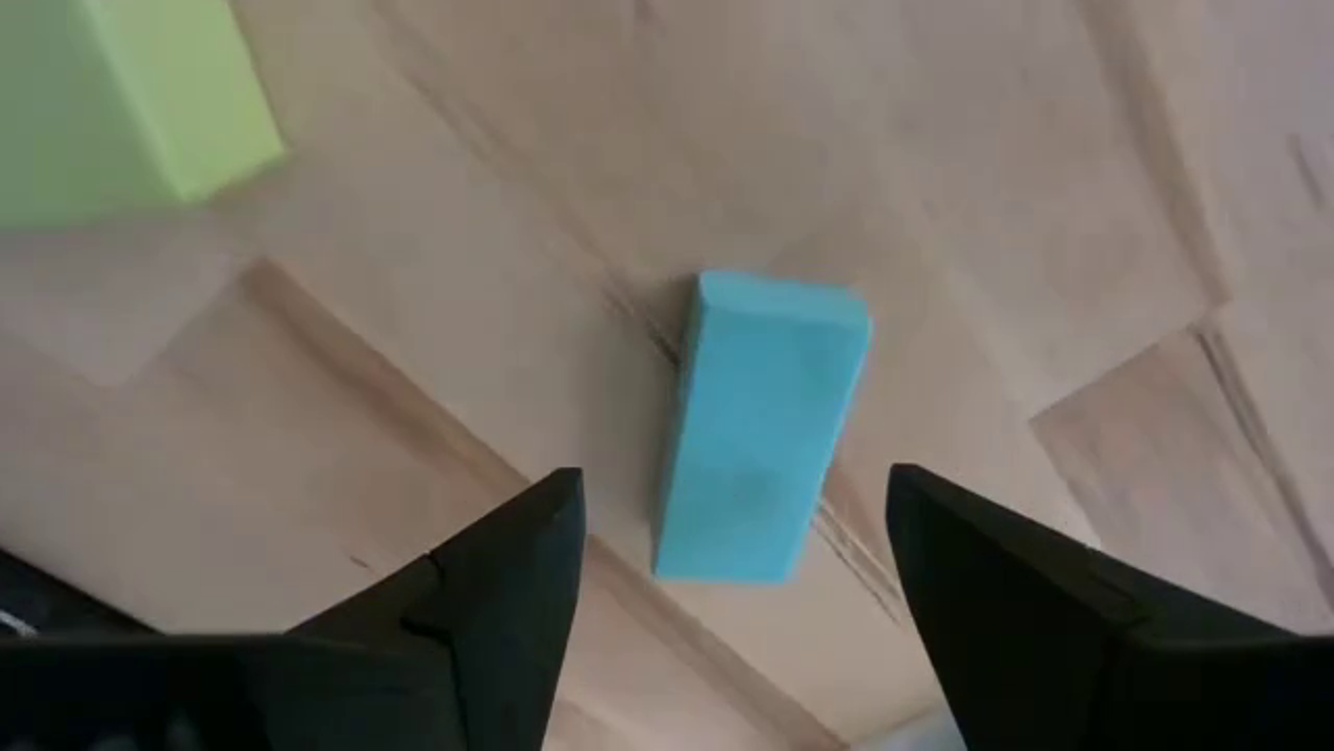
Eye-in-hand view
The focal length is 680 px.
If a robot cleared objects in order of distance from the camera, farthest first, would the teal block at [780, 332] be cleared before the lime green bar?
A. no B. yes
B
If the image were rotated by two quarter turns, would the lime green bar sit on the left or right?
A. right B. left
A
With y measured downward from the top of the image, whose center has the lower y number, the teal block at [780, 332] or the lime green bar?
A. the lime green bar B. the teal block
A
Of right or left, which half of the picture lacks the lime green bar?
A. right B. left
A
